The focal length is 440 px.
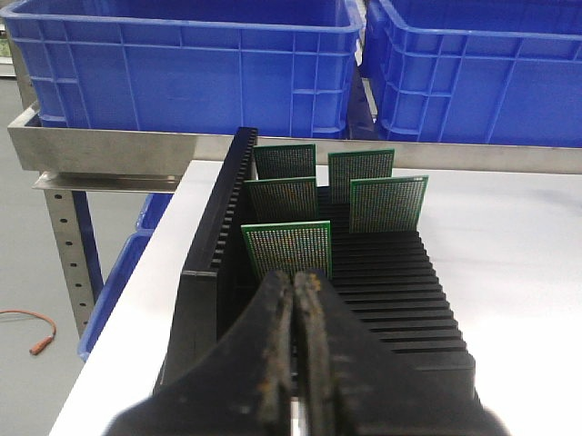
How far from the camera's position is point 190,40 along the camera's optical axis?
52.5 centimetres

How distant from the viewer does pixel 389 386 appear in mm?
66

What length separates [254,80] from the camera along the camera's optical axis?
0.556 meters

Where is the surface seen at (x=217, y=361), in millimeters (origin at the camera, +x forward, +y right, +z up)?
(75, -12, -27)

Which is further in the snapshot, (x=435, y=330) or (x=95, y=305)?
(x=95, y=305)

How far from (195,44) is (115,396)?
1.283 feet

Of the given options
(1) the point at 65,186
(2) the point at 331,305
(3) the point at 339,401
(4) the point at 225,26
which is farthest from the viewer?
(1) the point at 65,186

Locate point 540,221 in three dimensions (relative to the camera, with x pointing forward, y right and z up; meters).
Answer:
(0.497, 0.275, -0.026)

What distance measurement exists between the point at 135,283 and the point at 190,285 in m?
0.153

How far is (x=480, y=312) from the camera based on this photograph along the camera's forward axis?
14.35 inches

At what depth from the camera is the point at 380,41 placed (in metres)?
0.643

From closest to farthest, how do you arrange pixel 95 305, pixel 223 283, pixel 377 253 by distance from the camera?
pixel 223 283
pixel 377 253
pixel 95 305

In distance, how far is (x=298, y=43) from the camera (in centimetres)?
52.4

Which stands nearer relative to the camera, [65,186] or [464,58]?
[464,58]

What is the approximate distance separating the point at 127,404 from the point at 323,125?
412mm

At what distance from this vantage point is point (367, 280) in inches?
13.69

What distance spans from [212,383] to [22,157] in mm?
657

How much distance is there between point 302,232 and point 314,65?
0.991 ft

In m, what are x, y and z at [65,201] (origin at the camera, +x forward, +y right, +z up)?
(0.779, -0.392, -0.006)

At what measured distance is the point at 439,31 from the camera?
51.4 cm

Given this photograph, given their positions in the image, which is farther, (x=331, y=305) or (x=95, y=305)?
(x=95, y=305)

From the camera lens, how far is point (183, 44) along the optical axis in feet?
1.733

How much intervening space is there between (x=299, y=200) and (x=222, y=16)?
55.2cm
